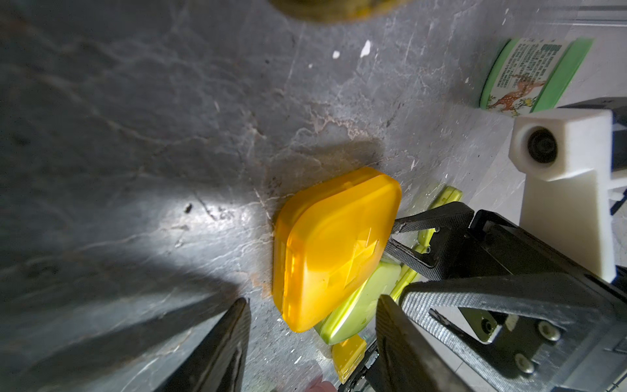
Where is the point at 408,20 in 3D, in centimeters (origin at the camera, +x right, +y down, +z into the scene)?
(4.0, -6.6, 9.2)

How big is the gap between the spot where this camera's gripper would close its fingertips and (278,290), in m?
0.018

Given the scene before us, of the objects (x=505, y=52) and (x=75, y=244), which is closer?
(x=75, y=244)

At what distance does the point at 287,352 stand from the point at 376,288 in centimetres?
7.9

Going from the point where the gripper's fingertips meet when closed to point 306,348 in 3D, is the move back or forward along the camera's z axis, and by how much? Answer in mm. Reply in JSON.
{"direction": "forward", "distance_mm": 92}

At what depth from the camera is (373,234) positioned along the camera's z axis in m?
0.112

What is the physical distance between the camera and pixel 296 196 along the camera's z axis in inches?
3.55

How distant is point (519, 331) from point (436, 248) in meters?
0.071

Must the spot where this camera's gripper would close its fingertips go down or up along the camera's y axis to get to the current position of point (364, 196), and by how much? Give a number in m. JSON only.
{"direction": "up", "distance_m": 0.047}

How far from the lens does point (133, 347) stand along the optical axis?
7.1cm

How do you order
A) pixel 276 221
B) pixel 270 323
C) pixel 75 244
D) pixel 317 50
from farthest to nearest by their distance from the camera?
pixel 270 323 > pixel 276 221 > pixel 317 50 > pixel 75 244

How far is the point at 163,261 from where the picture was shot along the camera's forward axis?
0.212ft

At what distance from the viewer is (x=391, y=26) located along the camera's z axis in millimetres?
87

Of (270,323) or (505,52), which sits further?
(505,52)

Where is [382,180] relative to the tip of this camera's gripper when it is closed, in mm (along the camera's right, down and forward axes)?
(34, -54, 12)

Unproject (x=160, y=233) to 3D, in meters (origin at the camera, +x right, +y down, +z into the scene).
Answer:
(-0.042, 0.012, 0.061)

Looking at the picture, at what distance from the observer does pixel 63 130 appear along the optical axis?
40 millimetres

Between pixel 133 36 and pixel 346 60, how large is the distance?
0.062m

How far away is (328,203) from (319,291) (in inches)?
1.51

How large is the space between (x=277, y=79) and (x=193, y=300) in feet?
0.252

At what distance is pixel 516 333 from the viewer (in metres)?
0.111

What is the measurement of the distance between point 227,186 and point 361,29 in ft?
0.226

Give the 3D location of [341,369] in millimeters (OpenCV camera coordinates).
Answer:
(31, 181, 233)

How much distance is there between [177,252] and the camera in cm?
6.7

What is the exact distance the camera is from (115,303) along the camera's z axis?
6.1cm

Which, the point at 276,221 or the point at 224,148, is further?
the point at 276,221

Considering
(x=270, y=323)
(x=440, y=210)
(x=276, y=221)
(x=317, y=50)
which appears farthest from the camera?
(x=440, y=210)
